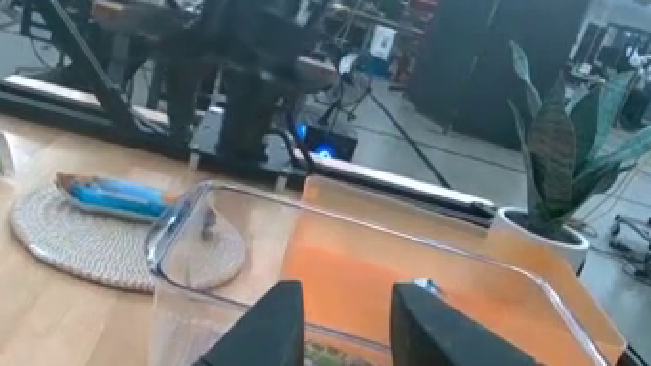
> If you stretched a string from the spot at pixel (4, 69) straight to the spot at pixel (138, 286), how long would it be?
19.5 inches.
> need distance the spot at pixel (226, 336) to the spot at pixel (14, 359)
11.7 inches.
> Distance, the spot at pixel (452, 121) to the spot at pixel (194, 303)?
197.9 inches.
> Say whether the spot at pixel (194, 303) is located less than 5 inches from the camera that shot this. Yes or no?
No.
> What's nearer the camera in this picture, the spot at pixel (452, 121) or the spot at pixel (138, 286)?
The spot at pixel (138, 286).
